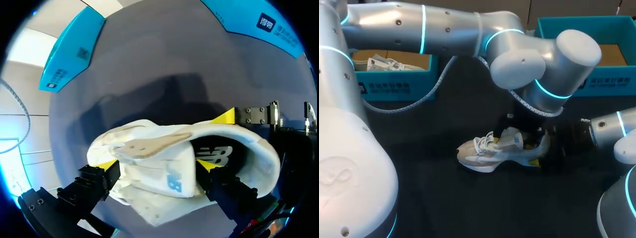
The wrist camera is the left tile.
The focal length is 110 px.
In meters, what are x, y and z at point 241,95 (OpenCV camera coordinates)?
(0.146, -0.046, 0.135)

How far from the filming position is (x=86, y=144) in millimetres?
252

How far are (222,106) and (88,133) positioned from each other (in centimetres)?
32.1

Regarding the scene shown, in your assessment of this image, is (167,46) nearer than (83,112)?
Yes

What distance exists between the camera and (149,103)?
18.7 centimetres

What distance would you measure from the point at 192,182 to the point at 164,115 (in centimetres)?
12.4

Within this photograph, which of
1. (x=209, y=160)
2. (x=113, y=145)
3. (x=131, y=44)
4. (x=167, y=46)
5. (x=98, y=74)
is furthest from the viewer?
(x=98, y=74)

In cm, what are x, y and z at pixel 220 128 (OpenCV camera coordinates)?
(5.4, 0.6, 7.9)

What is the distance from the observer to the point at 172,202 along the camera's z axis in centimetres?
8.1

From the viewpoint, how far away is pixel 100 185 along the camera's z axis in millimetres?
60

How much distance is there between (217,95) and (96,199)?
20.1 cm

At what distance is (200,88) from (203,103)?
2.5 cm

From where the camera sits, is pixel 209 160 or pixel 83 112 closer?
pixel 209 160

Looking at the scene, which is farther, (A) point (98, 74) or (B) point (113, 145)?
(A) point (98, 74)

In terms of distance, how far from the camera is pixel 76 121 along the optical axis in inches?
10.66

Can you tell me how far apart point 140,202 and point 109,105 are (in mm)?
201

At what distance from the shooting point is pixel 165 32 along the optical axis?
177 millimetres

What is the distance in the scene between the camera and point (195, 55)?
16.0cm

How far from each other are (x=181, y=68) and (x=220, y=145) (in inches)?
5.62

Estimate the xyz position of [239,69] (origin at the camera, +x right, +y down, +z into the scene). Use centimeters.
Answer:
(15.2, -9.6, 13.3)

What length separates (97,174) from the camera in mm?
66

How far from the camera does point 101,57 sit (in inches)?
9.31

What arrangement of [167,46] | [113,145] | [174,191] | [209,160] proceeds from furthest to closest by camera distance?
[167,46] > [113,145] > [209,160] > [174,191]
